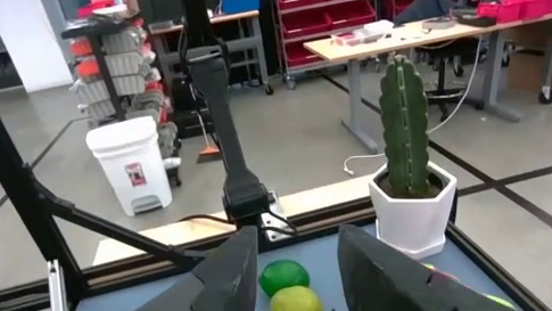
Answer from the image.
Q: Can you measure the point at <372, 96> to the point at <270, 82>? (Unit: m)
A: 1.47
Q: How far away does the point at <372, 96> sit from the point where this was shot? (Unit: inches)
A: 151
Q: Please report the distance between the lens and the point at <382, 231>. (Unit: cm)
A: 68
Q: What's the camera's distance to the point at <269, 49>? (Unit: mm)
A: 4635
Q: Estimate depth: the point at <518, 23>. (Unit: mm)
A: 2589
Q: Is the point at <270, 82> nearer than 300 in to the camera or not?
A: yes
